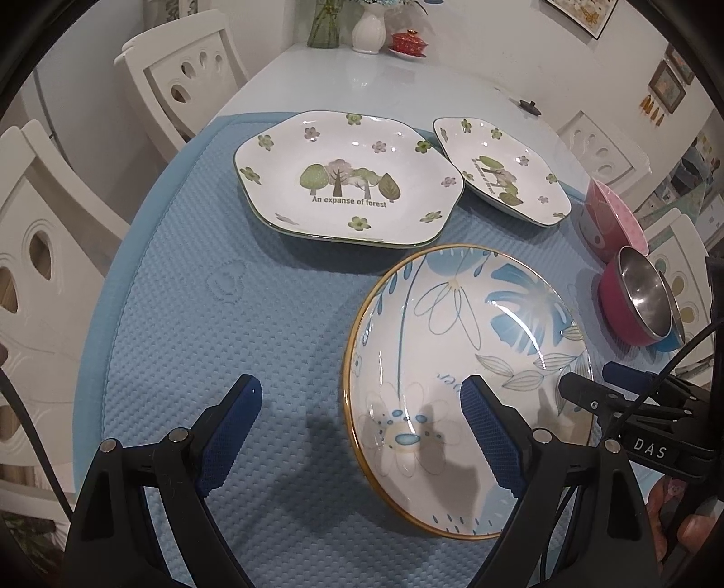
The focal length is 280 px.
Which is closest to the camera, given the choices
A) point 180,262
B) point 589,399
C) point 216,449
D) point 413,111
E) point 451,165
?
point 216,449

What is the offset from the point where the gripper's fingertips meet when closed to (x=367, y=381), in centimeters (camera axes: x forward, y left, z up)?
(2.0, -0.5, -1.0)

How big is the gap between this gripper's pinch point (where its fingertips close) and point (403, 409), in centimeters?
4.8

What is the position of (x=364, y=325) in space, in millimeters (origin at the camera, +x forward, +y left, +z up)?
(154, -3, -14)

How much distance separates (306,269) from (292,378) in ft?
0.255

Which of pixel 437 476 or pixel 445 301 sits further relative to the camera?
pixel 445 301

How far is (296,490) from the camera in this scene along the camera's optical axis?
5.10 inches

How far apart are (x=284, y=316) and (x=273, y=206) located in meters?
0.083

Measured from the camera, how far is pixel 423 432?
15.2 cm

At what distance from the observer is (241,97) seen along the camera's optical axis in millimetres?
329

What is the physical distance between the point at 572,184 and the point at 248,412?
0.601 meters

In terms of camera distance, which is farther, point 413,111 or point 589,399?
point 413,111

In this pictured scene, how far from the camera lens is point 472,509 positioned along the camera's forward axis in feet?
0.406

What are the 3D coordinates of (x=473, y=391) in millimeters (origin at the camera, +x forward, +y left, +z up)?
(101, -46, -36)

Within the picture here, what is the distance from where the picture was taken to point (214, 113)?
38.3 centimetres

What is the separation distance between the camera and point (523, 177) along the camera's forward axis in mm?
294

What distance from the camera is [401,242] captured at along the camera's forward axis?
0.176m

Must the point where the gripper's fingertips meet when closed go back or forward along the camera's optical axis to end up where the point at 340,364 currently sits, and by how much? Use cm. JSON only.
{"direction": "forward", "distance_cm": 3.9}

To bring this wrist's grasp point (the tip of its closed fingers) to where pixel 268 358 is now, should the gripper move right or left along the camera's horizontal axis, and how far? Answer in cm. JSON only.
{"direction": "left", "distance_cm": 5.6}

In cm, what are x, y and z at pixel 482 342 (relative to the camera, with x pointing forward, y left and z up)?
(18.5, -8.9, -2.9)

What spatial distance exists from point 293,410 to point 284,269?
0.097 metres

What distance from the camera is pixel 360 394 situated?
0.465 ft

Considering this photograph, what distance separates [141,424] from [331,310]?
0.505 ft

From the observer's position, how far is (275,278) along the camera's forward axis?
0.617ft

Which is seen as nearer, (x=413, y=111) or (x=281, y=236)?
(x=281, y=236)

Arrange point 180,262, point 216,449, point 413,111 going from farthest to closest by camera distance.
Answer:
point 413,111 > point 180,262 > point 216,449

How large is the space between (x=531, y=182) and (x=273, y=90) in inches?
16.55
